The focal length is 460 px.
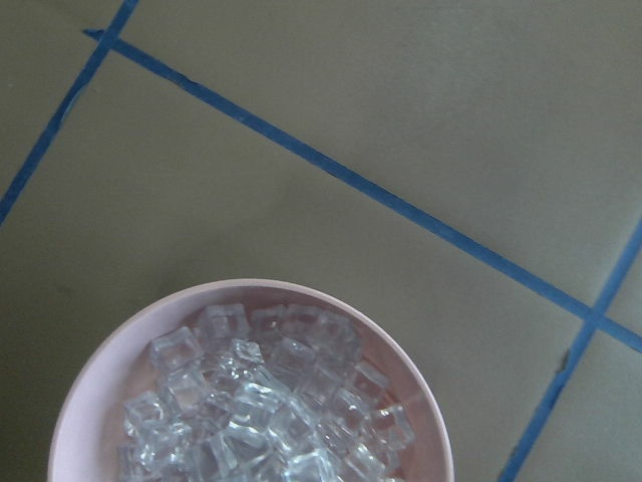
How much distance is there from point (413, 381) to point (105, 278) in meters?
0.229

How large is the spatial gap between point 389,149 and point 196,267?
0.164 metres

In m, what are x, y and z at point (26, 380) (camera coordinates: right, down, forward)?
(-0.211, 0.100, 0.331)

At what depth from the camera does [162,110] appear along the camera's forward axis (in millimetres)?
338

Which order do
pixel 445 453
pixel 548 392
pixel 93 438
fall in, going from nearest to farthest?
pixel 445 453, pixel 93 438, pixel 548 392

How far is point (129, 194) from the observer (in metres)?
0.336

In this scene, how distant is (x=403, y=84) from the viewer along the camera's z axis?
33.9 centimetres

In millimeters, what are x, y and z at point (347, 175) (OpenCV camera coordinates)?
(18, -47, 336)

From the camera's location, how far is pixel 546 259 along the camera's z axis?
335 mm

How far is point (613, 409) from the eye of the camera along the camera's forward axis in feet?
1.086

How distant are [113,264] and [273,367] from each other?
0.476 feet

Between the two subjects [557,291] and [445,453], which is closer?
[445,453]

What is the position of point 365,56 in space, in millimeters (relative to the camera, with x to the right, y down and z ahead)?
(32, -134, 340)

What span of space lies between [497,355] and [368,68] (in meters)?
0.227

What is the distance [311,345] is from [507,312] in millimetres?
150

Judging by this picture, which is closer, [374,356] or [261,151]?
[374,356]

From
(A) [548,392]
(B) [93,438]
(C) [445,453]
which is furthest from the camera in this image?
(A) [548,392]

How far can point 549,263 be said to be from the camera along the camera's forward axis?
0.335m

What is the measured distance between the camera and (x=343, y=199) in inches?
13.22

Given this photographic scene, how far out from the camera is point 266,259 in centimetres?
33.4

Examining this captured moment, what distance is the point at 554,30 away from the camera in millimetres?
342

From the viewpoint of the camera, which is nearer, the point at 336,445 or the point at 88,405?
the point at 88,405

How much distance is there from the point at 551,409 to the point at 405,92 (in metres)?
0.250
